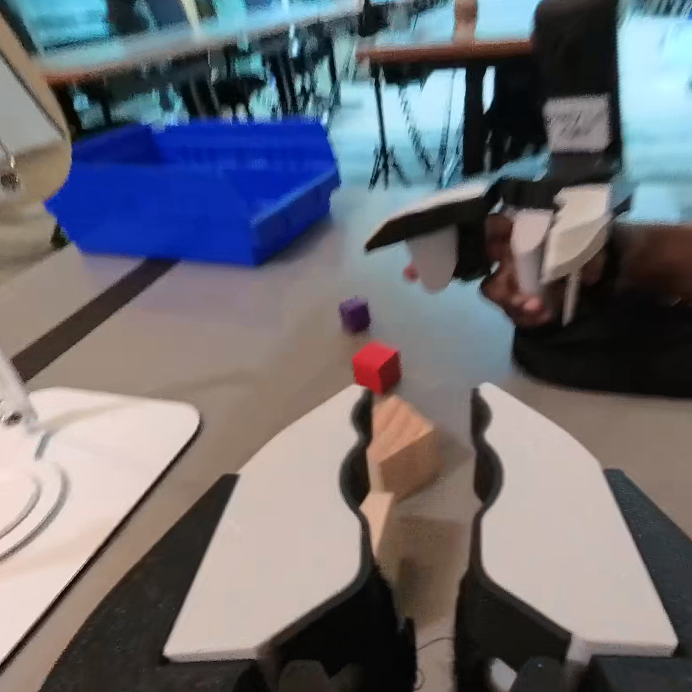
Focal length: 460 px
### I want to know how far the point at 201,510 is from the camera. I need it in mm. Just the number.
87

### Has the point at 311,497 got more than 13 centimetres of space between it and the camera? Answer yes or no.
no

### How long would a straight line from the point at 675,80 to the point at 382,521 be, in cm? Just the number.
579.6

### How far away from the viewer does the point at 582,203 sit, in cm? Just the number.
23.4

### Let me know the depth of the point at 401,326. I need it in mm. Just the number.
411

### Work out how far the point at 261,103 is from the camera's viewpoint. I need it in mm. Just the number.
4619

